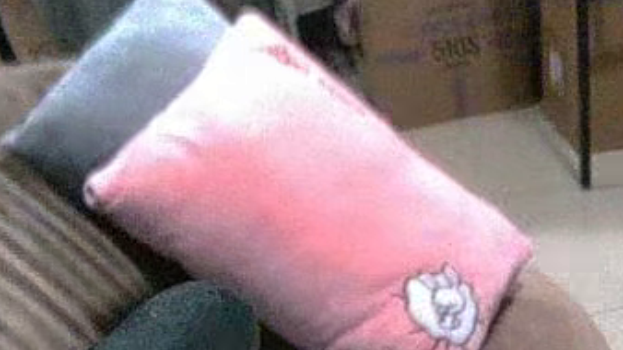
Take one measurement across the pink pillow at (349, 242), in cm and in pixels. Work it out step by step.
Actual size ≈ 35.9 cm
Endpoints: (170, 108), (483, 342)
Apparent size = √((483 − 170)² + (342 − 108)²) = 391 px
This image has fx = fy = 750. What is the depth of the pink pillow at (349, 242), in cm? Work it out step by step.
Distance from the camera = focal length × actual size ÷ apparent size = 750 × 35.9 ÷ 391 = 68.9 cm
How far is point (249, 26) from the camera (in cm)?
77.3
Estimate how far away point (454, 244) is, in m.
0.735
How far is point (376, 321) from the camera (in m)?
0.678
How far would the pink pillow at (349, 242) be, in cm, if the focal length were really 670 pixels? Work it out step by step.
Distance from the camera = focal length × actual size ÷ apparent size = 670 × 35.9 ÷ 391 = 61.5 cm
